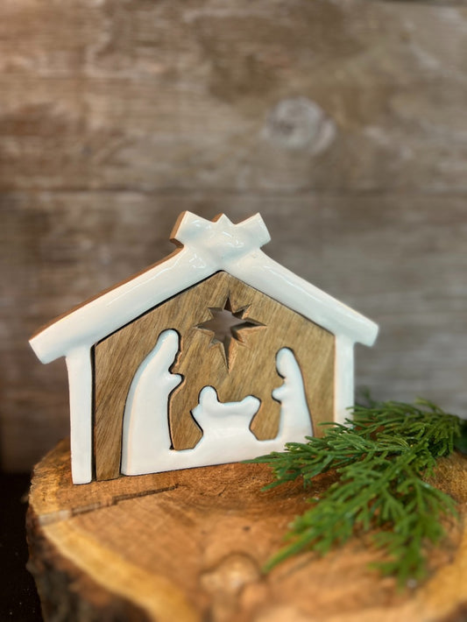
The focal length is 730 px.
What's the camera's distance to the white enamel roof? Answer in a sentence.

Relative to the camera, the white enamel roof sits at a depth of 0.385 m.

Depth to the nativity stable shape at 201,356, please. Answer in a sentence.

Measured from the camera, the nativity stable shape at 201,356 is 0.394 m away.

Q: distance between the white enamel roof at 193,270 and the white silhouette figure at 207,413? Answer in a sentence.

The straight-line distance between the white enamel roof at 193,270 and the white silhouette figure at 207,413 is 0.078 m.

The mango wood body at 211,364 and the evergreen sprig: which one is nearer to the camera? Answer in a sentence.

Between the mango wood body at 211,364 and the evergreen sprig, the one closer to the camera is the evergreen sprig.

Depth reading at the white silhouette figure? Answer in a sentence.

The range from the camera to the white silhouette figure is 0.398 m.

